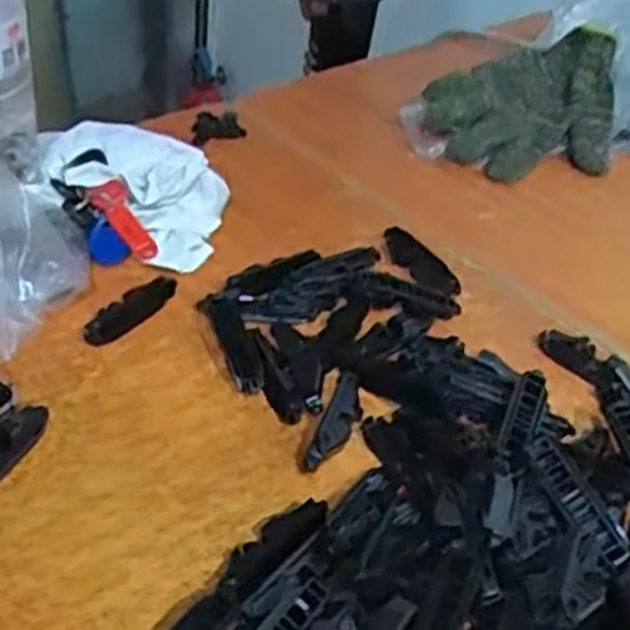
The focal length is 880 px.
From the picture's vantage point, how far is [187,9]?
151.8cm

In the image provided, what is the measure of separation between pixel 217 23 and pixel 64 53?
361 mm

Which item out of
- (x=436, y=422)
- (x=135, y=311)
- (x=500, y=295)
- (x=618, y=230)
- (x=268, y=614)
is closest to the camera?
(x=268, y=614)

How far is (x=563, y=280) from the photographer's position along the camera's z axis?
68.0cm

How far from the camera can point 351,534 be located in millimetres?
434

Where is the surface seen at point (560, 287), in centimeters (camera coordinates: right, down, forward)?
(18.1, -1.9, 67.3)

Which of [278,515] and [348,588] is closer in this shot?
[348,588]

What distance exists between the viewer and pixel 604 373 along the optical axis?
1.895 ft

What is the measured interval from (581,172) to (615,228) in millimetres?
75

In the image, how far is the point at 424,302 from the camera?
0.62 meters

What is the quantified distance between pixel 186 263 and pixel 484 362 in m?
0.22

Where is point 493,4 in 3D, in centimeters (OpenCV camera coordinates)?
(19.4, -33.9, 102.4)

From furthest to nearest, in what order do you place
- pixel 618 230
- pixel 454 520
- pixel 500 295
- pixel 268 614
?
pixel 618 230 → pixel 500 295 → pixel 454 520 → pixel 268 614

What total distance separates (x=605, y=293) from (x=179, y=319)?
31.6cm

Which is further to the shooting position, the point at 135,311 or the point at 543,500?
the point at 135,311

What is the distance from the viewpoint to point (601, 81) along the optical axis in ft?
2.67

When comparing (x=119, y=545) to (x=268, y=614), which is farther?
(x=119, y=545)

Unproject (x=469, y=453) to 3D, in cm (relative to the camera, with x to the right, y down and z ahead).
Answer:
(8.1, 7.3, 46.5)

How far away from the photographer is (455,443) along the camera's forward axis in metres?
0.48

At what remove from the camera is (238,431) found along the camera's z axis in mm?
514

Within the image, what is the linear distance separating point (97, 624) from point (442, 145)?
530 mm

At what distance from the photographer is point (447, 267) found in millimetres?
645

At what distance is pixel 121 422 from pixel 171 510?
0.07 metres
